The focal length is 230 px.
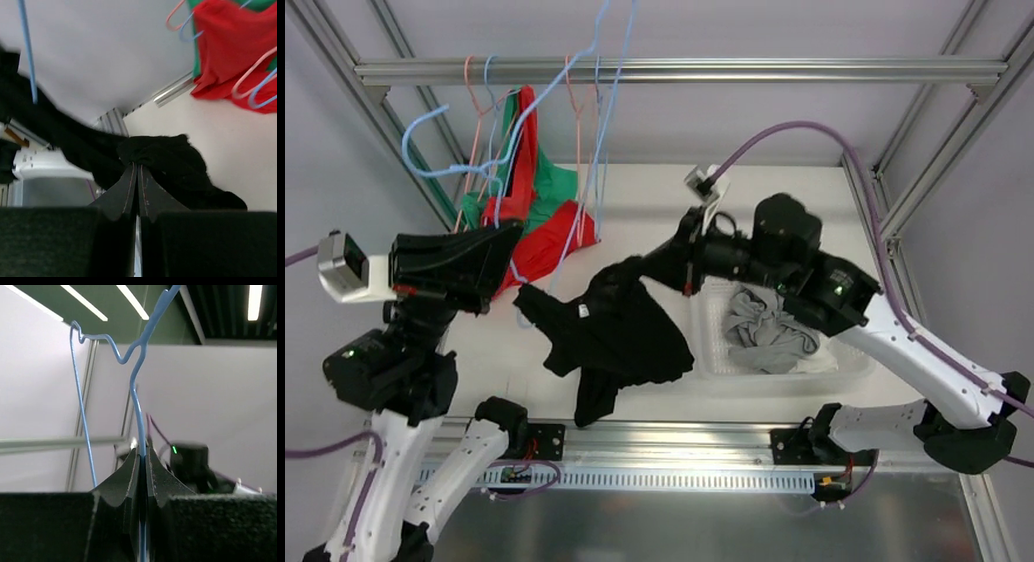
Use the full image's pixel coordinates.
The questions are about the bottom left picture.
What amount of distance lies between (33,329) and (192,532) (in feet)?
3.140

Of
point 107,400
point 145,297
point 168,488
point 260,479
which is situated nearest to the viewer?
point 168,488

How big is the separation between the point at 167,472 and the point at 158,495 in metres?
0.026

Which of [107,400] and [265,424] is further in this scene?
[107,400]

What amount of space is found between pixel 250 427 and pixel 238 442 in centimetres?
6.8

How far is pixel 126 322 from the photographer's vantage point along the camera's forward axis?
1830 millimetres

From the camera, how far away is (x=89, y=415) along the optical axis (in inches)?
43.82

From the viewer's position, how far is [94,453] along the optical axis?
3.563ft

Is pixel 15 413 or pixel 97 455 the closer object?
pixel 15 413

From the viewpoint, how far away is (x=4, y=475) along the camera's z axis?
823 millimetres

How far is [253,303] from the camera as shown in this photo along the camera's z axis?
2.459 metres

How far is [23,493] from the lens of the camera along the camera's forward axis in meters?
0.035

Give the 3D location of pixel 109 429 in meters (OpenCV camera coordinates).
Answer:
(-0.132, 0.026, 1.057)

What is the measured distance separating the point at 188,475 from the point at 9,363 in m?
0.712

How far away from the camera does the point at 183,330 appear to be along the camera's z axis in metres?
2.896

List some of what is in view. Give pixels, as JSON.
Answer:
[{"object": "blue hanger", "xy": [136, 400]}]

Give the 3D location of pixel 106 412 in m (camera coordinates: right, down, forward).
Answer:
(-0.150, -0.050, 1.074)

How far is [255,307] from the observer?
2.532 meters
